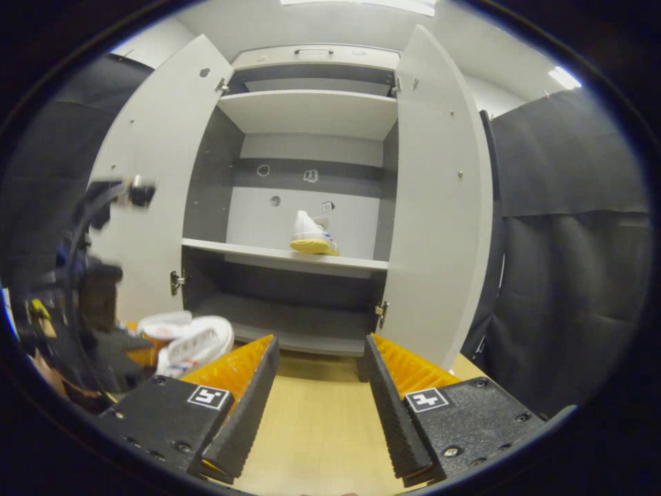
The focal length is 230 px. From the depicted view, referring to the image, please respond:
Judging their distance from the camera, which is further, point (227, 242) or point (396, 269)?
point (227, 242)

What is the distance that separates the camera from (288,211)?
70.6cm

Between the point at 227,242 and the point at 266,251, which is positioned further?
the point at 227,242

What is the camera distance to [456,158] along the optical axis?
20.5 centimetres

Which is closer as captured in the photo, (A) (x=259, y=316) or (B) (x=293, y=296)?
(A) (x=259, y=316)

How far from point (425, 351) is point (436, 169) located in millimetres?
267

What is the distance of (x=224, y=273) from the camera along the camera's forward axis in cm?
67.4

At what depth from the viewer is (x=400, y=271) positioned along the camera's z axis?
36.7 centimetres

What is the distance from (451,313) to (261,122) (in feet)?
2.53

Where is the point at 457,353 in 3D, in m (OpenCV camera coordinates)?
(0.132, 0.121, 0.173)

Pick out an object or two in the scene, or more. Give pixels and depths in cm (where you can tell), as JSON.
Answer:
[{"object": "cabinet", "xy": [306, 261], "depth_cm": 42.7}, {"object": "held shoe", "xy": [193, 344]}]

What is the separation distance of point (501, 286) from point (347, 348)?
1041 millimetres

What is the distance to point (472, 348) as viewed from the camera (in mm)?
983

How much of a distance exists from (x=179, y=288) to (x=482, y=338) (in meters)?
1.47

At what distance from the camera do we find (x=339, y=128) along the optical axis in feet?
2.06

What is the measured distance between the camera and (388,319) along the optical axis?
14.82 inches

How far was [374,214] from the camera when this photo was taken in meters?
0.70

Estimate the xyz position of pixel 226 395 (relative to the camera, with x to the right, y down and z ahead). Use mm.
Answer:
(-41, 67, 62)
